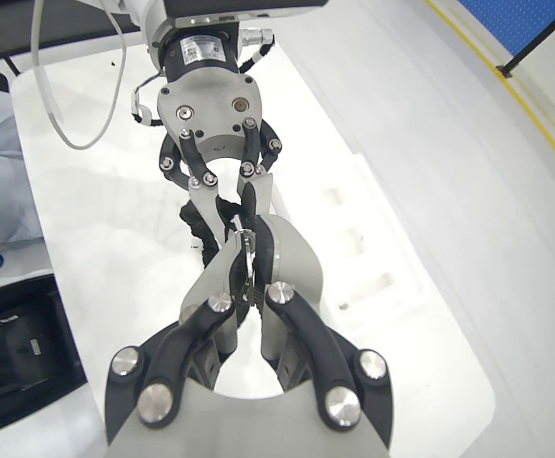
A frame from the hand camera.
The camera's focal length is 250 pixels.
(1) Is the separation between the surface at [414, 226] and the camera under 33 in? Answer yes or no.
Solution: no
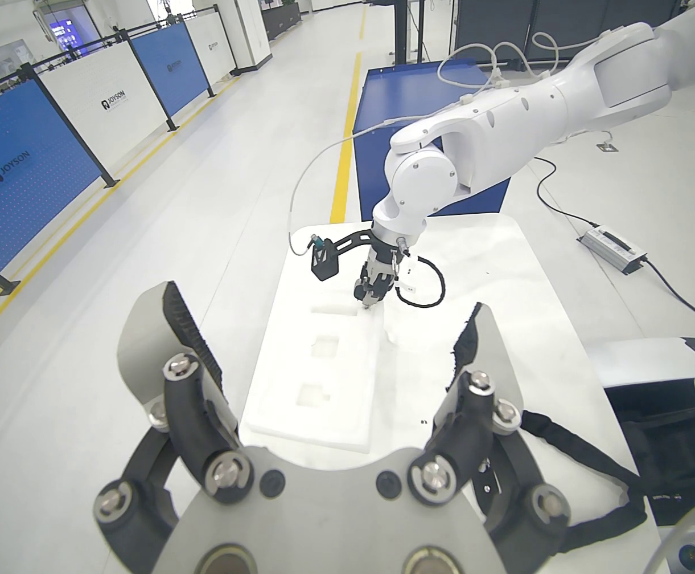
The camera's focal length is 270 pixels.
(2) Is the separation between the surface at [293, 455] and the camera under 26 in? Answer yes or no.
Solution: yes
